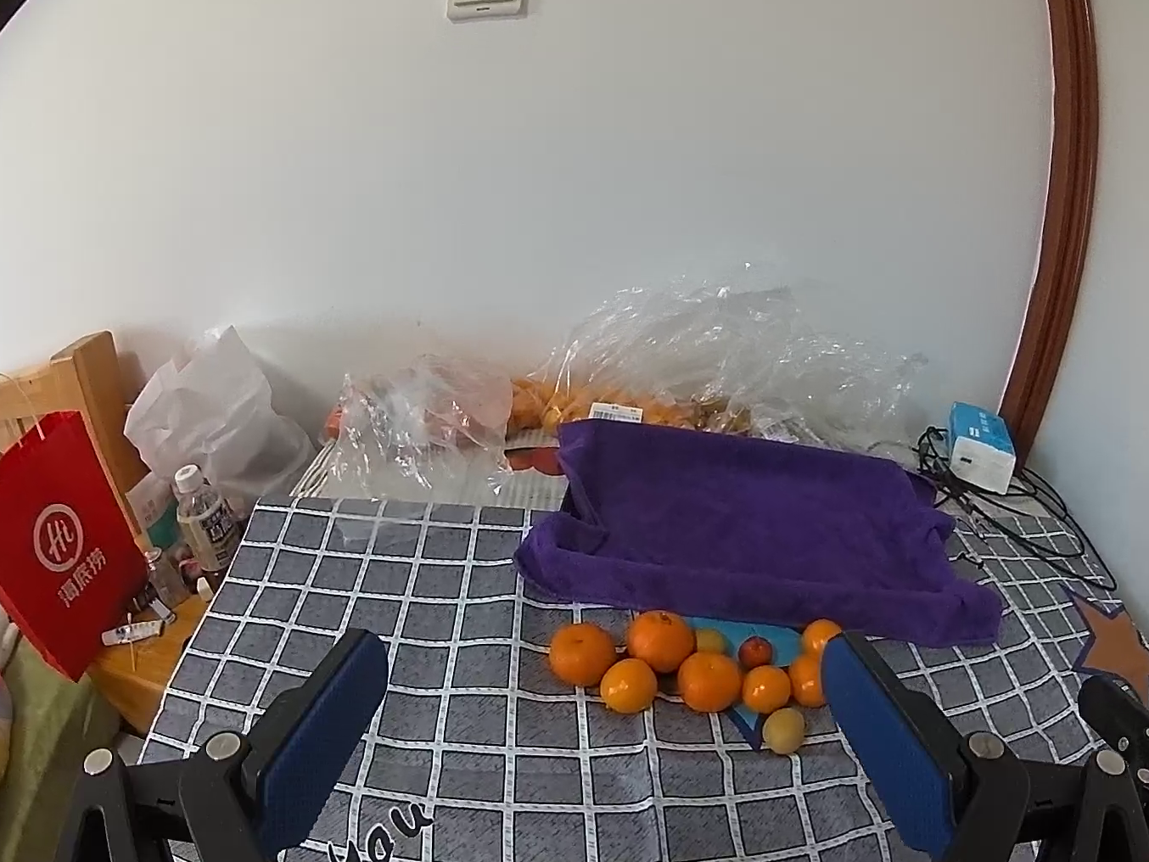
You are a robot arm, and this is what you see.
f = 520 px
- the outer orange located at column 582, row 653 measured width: 0.039 metres
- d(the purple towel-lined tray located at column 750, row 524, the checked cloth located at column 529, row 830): 0.315 metres
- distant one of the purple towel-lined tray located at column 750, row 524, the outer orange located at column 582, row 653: The purple towel-lined tray
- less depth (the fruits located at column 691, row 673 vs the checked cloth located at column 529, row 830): The checked cloth
